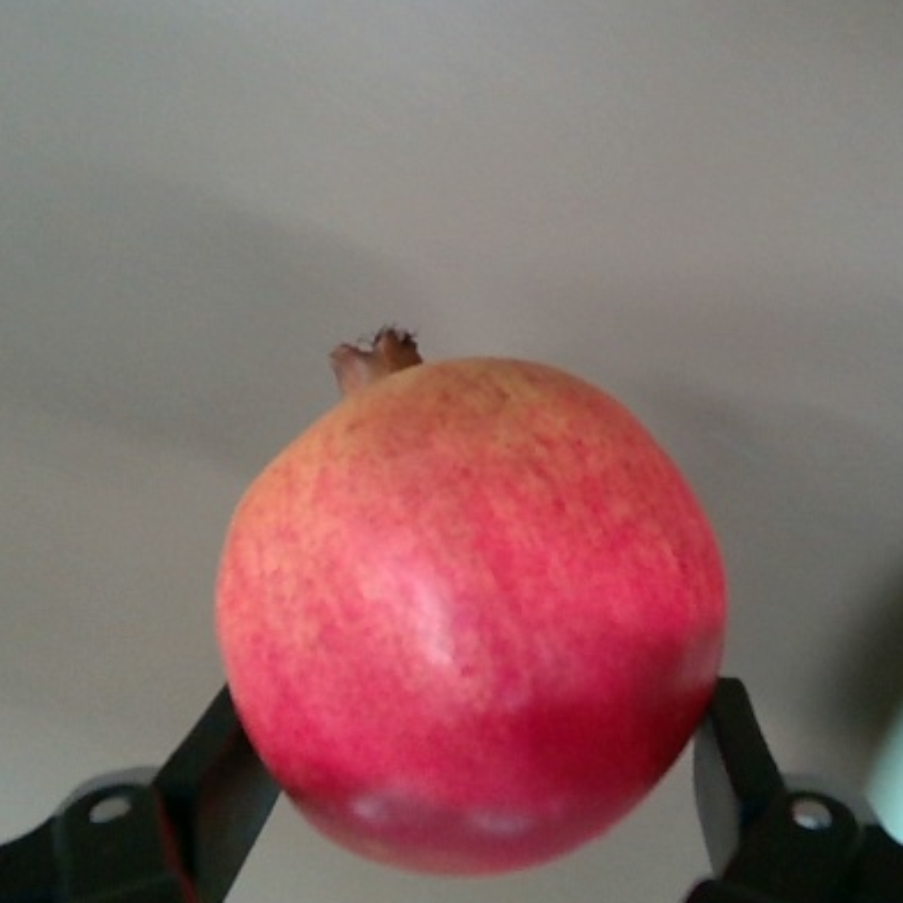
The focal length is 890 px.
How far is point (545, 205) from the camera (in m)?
0.25
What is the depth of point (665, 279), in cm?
25.7
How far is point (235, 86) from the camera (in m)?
0.25
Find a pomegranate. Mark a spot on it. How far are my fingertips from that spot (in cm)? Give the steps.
Where the fingertips would meet: pixel (494, 711), depth ≈ 16.4 cm
Pomegranate: pixel (472, 589), depth ≈ 11.7 cm
Forward = object depth - fingertip depth = 11.7 - 16.4 = -4.7 cm
Right of the fingertips ≈ 0.0 cm
Down from the fingertips ≈ -3.3 cm
Total distance = sqrt(forward^2 + right^2 + down^2) = sqrt((-4.7)^2 + 0.0^2 + (-3.3)^2) = 5.7 cm
